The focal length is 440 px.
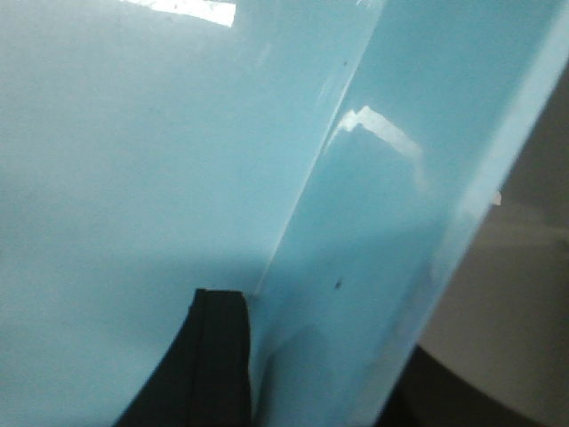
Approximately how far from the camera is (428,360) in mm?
77

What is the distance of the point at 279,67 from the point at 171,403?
90 mm

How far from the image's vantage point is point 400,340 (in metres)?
0.068

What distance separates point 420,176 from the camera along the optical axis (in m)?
0.079

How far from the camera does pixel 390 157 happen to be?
0.303 feet

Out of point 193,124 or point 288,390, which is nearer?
point 288,390

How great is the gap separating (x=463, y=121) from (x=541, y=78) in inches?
0.48

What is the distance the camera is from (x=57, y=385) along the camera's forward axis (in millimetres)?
142

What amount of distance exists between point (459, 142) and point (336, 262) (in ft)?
0.123

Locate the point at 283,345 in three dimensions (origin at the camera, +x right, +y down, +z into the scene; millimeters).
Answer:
(0, 35, 106)

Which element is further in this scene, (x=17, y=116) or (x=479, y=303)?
(x=479, y=303)

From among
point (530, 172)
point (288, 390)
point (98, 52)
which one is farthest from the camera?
point (530, 172)

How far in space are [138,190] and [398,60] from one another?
80 mm

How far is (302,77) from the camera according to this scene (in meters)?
0.126

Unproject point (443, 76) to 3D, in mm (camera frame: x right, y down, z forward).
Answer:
(30, -23, 83)

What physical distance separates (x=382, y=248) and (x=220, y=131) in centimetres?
6.4

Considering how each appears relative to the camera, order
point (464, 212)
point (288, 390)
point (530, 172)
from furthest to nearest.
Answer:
point (530, 172)
point (288, 390)
point (464, 212)

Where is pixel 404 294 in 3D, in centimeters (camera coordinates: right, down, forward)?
(1.9, 1.5, 7.0)

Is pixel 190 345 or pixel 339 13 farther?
pixel 339 13

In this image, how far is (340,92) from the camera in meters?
0.128

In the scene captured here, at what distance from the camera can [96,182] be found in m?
0.128

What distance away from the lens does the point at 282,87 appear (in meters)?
0.126
